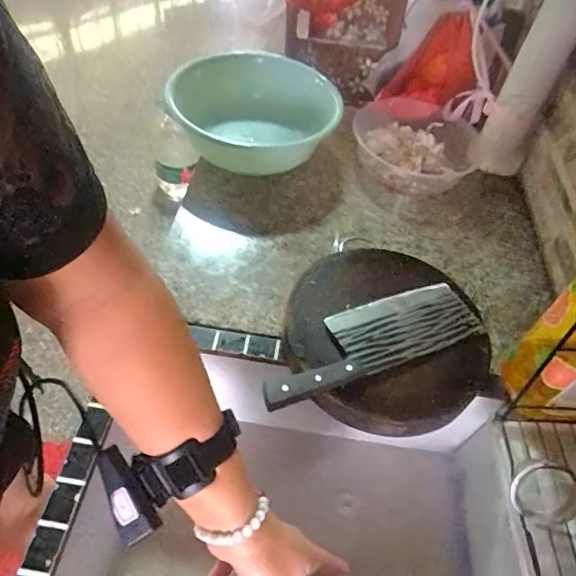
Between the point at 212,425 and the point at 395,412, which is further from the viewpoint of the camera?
the point at 395,412

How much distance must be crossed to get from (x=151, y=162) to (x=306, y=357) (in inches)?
54.81

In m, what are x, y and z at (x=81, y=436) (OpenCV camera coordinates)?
(-0.232, 0.167, 0.533)

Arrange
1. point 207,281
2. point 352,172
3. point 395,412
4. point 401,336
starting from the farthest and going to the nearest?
point 352,172, point 207,281, point 401,336, point 395,412

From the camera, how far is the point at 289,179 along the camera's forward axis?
820 mm

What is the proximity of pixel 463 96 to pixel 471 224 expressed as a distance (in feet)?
0.875

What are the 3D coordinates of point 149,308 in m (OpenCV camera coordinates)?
(-0.100, 0.015, 0.340)

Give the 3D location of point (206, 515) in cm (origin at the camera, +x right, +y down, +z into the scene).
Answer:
(-6.1, 17.0, 35.7)

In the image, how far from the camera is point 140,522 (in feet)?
1.138

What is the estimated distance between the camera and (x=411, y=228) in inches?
30.61

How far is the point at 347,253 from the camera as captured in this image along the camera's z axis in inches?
27.07

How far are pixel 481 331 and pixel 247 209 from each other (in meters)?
0.397

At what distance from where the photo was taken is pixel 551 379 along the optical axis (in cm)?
50.8

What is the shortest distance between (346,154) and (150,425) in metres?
0.656

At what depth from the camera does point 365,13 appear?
133.5cm

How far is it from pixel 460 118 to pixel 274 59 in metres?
0.366

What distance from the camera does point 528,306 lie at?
0.700 meters

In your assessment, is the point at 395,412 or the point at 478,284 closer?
the point at 395,412

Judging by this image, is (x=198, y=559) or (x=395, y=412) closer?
(x=395, y=412)

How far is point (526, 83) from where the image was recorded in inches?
30.71

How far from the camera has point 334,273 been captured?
25.76 inches

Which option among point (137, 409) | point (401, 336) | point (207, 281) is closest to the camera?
point (137, 409)

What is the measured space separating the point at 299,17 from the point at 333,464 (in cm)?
100.4
